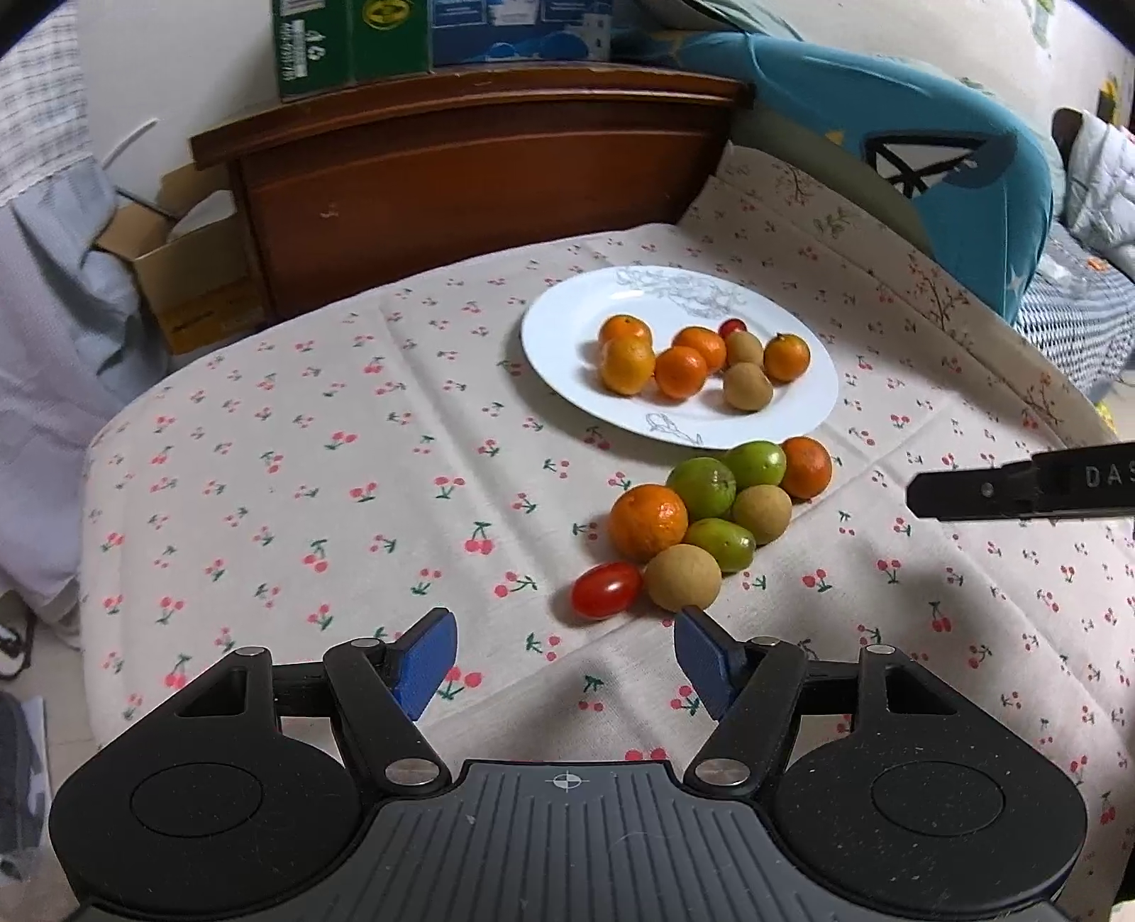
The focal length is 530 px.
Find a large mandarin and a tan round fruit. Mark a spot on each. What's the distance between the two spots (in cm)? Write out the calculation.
Large mandarin: pixel (648, 520), depth: about 21.2 cm
Tan round fruit: pixel (683, 576), depth: about 19.6 cm
Difference across the image: about 2.4 cm
Depth difference = 21.2 - 19.6 = 1.6 cm
Straight-line distance = sqrt(difference across the image^2 + depth difference^2) = sqrt(2.4^2 + 1.6^2) = 2.9 cm
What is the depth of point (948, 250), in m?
0.29
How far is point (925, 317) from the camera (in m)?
0.33
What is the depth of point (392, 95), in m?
0.28
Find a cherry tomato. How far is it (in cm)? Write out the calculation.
Location: (607, 591)
Opposite edges: (570, 602), (642, 578)
Apparent size = sqrt((642 - 570)^2 + (602 - 578)^2) = 76 px
Actual size: about 3.0 cm
Distance from the camera = focal length * actual size / apparent size = 530 * 3.0 / 76 = 20.9 cm
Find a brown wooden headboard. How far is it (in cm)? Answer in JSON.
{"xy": [462, 192], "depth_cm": 38.0}
